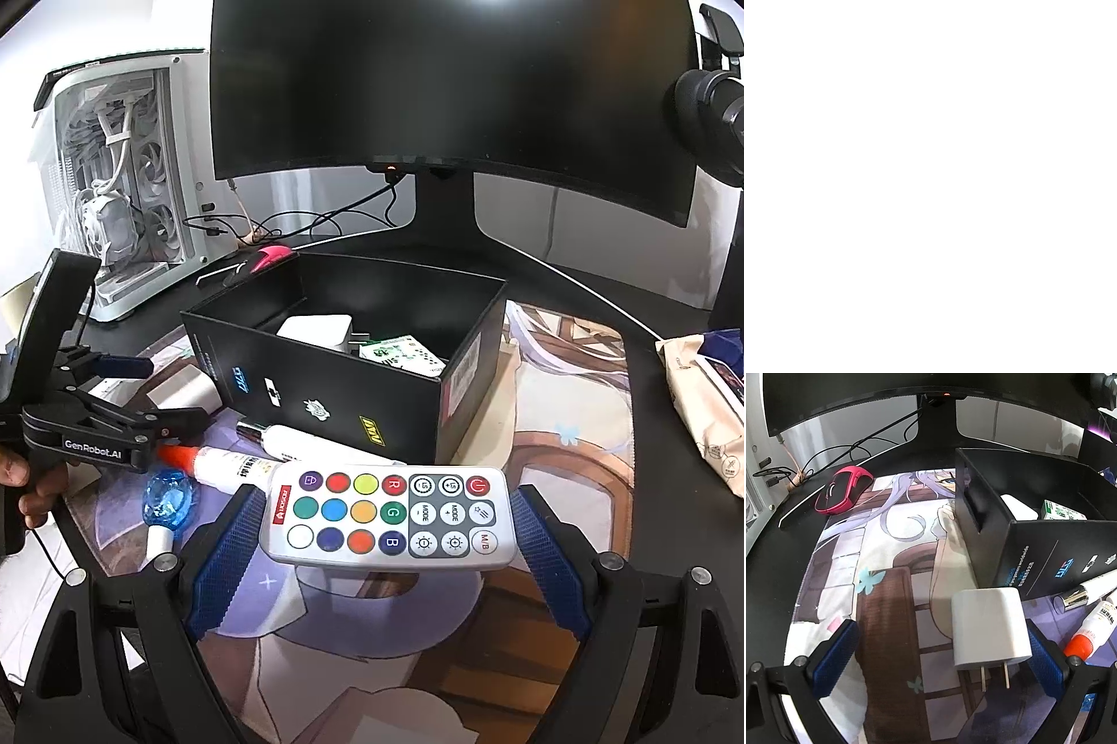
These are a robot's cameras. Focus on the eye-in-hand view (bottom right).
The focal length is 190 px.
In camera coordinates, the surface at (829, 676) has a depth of 64 millimetres.
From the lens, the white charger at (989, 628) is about 86 millimetres away.
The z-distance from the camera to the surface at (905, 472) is 291 millimetres.
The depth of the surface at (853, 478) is 219 millimetres.
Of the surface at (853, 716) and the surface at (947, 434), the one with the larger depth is the surface at (947, 434).
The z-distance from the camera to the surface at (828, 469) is 382 millimetres.
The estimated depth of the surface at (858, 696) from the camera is 85 millimetres.
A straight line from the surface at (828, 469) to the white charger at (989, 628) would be 490 millimetres long.
